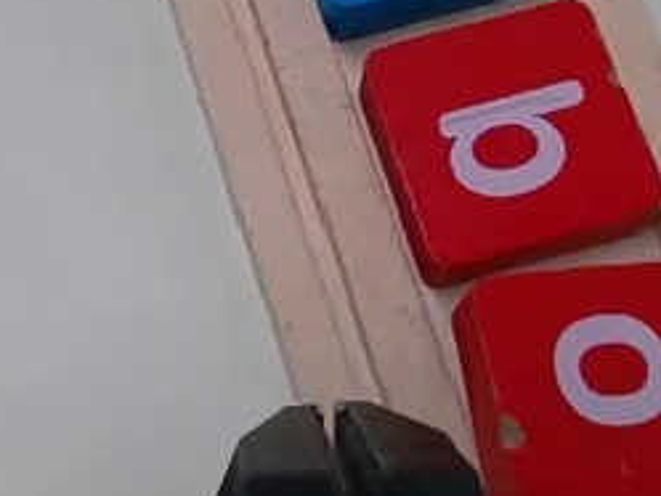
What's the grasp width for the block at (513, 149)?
3.3 cm.
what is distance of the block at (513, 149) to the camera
13.3 cm.
